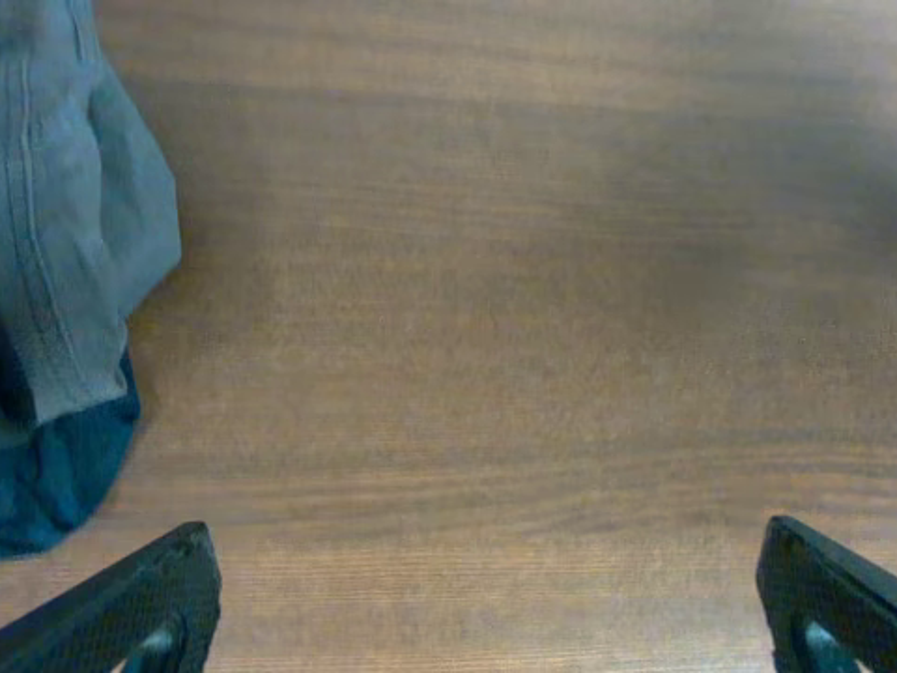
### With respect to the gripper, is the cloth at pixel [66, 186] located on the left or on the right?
Left.

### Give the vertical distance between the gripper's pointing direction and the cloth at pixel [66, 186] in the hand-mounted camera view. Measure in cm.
Up 1.8 centimeters.

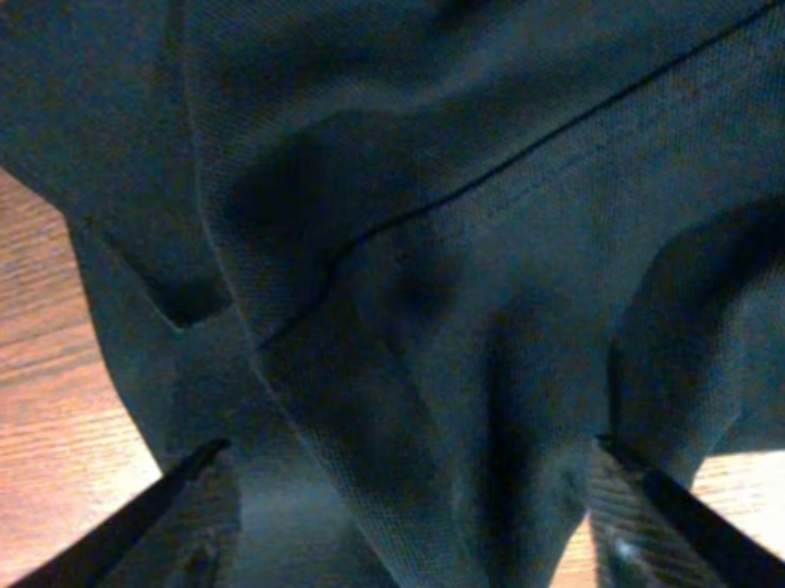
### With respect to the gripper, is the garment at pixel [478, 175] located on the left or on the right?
Right.

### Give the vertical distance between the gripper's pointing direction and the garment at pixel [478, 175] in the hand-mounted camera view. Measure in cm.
Up 2.8 centimeters.

